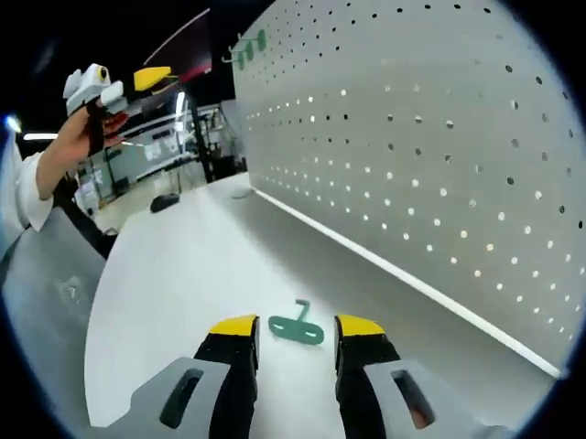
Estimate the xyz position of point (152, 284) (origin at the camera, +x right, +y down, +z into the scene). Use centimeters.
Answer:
(-19.0, 7.8, 19.7)

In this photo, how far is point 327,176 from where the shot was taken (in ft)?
0.73

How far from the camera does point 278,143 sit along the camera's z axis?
0.28 meters

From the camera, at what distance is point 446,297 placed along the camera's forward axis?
0.428ft

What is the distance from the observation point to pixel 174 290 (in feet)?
0.62

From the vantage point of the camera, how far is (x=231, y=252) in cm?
24.9

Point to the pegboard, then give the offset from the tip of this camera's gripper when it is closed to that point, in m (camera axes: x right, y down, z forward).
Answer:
(430, 155), offset (0.088, -0.107, -0.017)

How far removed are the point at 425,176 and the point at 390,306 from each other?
0.376 ft

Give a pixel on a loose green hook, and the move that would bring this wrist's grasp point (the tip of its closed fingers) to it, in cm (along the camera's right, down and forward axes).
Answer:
[297,326], offset (-1.1, 1.7, -0.1)

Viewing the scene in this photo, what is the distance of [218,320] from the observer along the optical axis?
0.15 metres

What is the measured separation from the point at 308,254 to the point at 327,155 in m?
0.12

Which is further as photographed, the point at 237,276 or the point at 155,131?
the point at 155,131

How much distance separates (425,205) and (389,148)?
5.5 centimetres

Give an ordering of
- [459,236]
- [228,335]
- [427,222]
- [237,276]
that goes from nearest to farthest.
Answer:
[228,335] → [459,236] → [427,222] → [237,276]

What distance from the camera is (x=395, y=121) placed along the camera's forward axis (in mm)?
124

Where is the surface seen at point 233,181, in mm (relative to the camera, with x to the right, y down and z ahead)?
(-199, -142, 579)

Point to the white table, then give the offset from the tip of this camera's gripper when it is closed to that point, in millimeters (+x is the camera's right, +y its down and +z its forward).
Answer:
(183, 274), offset (-156, 7, 86)

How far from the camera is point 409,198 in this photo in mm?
142

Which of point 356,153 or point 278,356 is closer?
point 278,356

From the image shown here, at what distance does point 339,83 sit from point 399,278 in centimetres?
20.5
